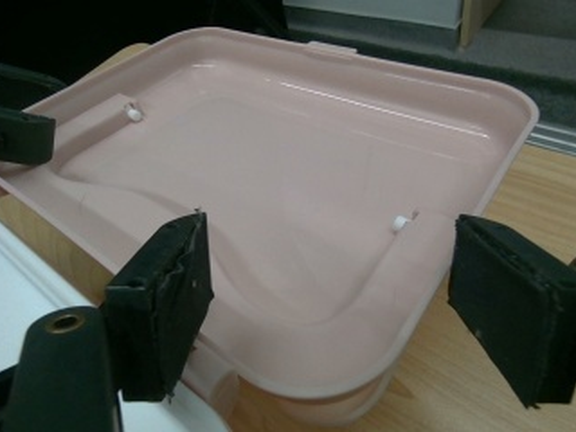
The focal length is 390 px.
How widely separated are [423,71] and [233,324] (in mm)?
143

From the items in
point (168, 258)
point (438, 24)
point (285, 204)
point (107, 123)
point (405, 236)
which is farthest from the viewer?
point (438, 24)

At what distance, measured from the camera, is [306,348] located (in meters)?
0.09

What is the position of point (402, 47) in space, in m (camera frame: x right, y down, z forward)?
(0.415, -0.610, 1.401)

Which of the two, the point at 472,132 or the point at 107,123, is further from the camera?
the point at 107,123

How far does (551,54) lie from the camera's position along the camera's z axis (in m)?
1.18

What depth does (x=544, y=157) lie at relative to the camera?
25.2 centimetres

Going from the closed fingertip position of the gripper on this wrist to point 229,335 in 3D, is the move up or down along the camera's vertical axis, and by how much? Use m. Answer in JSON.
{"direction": "down", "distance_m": 0.023}

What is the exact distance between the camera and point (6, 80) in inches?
8.19

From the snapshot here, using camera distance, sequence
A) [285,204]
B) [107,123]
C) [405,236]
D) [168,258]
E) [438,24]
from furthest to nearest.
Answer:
1. [438,24]
2. [107,123]
3. [285,204]
4. [405,236]
5. [168,258]

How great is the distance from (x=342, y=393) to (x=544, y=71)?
1400 millimetres

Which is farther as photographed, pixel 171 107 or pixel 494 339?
pixel 171 107

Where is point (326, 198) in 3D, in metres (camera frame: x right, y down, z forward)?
(0.016, -0.007, 0.161)

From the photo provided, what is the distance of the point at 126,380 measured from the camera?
66 mm

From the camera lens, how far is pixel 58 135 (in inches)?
8.23

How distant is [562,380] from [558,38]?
1535 millimetres

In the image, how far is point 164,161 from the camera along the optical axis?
197 mm

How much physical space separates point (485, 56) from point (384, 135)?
4.348 ft

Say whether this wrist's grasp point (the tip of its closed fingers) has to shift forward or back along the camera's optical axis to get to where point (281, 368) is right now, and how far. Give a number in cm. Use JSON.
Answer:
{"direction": "back", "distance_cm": 2.6}

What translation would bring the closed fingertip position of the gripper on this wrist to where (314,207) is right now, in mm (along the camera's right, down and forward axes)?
(-1, -10, 46)

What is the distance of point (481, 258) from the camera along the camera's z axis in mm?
82

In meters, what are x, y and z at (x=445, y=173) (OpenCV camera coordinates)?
(0.064, -0.017, 0.158)

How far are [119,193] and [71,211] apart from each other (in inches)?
0.80

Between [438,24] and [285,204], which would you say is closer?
[285,204]

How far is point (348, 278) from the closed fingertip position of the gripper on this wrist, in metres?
0.03

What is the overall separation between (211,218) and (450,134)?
111 millimetres

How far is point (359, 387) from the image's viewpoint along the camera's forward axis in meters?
0.08
